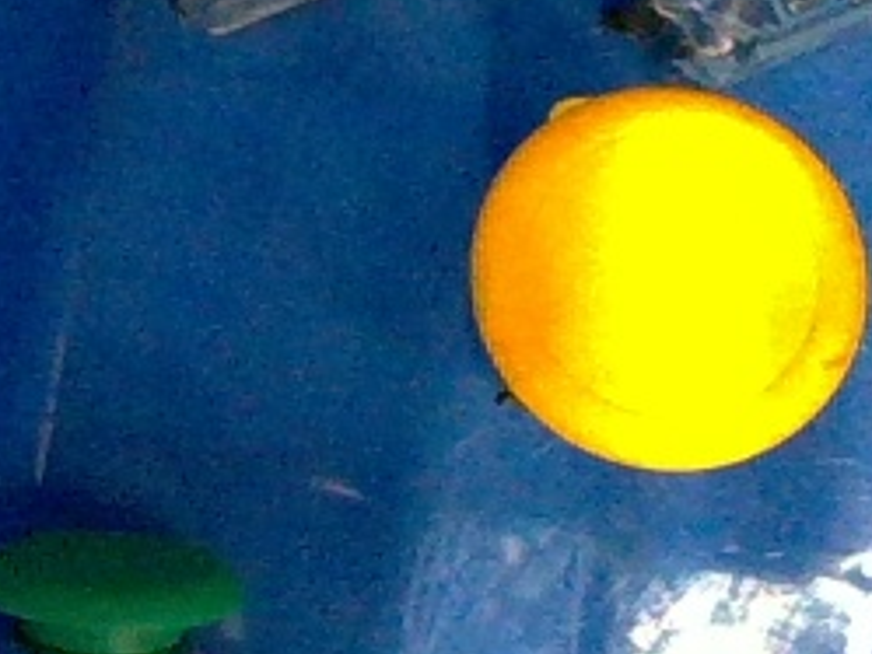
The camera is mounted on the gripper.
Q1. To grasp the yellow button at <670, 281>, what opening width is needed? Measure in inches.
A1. 1.6 in

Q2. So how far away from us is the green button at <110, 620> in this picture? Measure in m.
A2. 0.182 m

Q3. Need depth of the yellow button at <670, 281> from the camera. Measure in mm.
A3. 139 mm

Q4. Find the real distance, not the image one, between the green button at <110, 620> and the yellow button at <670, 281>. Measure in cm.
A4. 8.8 cm

